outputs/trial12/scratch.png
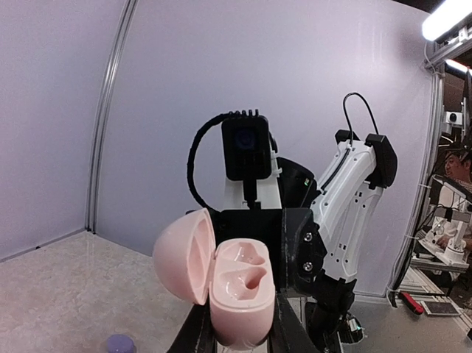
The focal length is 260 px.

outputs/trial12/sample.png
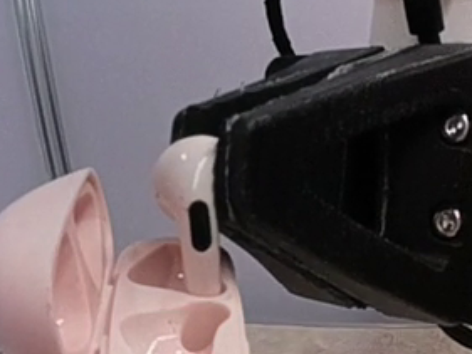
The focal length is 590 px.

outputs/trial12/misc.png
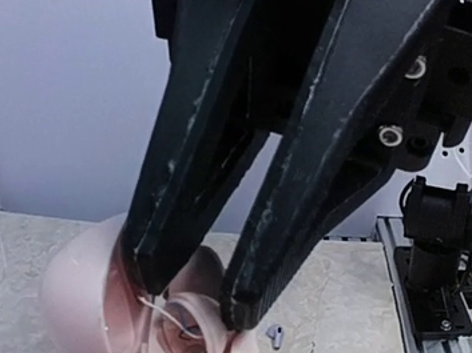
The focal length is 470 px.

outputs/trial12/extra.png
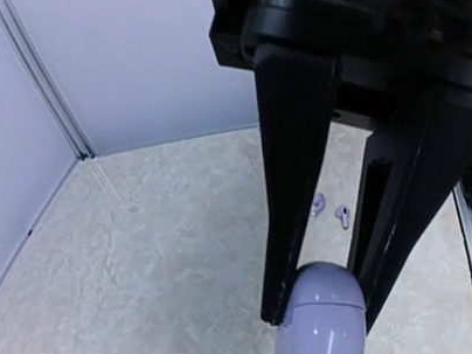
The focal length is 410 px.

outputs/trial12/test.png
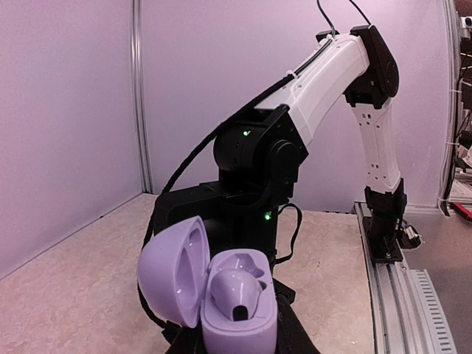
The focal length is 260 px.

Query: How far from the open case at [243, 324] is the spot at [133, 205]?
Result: Roughly 80.6 cm.
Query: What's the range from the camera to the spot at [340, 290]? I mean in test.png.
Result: Roughly 39.4 cm.
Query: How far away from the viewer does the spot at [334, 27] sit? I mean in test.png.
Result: Roughly 61.2 cm.
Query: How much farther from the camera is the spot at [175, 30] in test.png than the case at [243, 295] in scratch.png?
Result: 68.3 cm.
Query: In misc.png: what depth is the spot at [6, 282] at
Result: Roughly 56.3 cm.
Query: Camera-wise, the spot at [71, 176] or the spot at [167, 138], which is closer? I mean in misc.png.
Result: The spot at [167, 138].
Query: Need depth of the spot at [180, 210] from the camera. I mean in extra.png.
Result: Roughly 60.0 cm.
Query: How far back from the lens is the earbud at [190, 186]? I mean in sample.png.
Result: Roughly 9.1 cm.
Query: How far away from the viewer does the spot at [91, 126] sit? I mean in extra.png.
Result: Roughly 89.8 cm.
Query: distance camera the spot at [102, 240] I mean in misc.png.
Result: Roughly 8.0 cm.
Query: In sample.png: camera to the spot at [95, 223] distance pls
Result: Roughly 9.7 cm.
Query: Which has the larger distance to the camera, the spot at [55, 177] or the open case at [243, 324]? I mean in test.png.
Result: The spot at [55, 177].
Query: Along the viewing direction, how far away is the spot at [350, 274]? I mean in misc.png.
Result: Roughly 59.5 cm.
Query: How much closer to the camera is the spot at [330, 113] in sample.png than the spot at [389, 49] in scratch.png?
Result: 50.6 cm.
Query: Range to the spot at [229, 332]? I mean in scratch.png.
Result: Roughly 6.8 cm.
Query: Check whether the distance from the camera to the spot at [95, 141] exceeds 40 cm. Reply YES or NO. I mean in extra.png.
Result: YES.
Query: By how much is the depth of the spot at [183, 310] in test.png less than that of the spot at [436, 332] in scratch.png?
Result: 39.2 cm.
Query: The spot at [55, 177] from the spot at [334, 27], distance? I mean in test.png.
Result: Roughly 87.0 cm.
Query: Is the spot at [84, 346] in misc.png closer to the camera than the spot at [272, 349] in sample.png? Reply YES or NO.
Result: YES.
